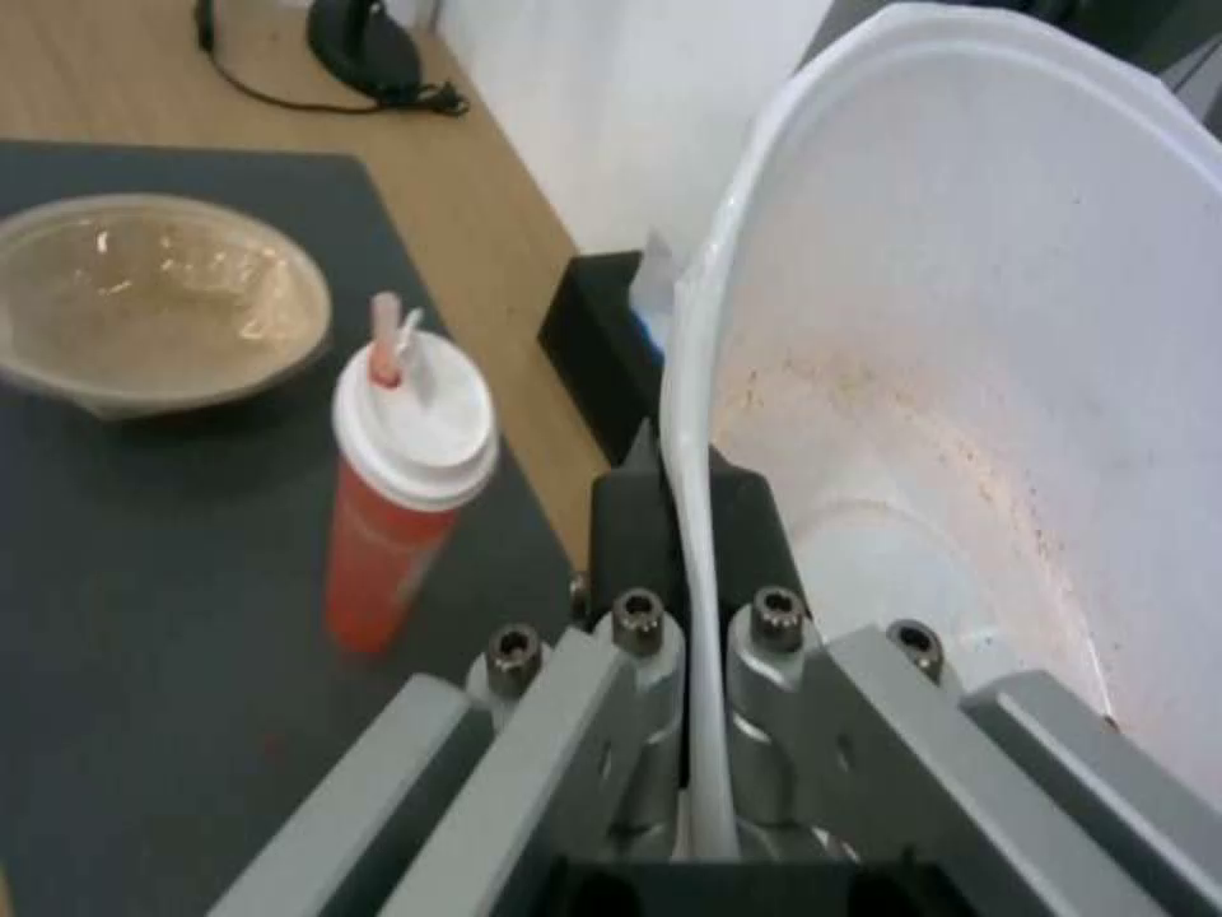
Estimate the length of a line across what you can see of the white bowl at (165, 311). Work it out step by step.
True size: about 15.3 cm
Opposite edges: (165, 196), (165, 412)
Size in the image = 412 - 196 = 216 px
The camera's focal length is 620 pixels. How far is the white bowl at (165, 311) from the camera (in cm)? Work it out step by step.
Distance = focal length * true size / size in the image = 620 * 15.3 / 216 = 43.9 cm
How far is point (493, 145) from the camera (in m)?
0.87
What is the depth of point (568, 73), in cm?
82.4
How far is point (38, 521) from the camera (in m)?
0.40
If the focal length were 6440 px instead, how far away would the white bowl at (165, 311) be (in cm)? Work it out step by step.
Distance = focal length * true size / size in the image = 6440 * 15.3 / 216 = 456.2 cm
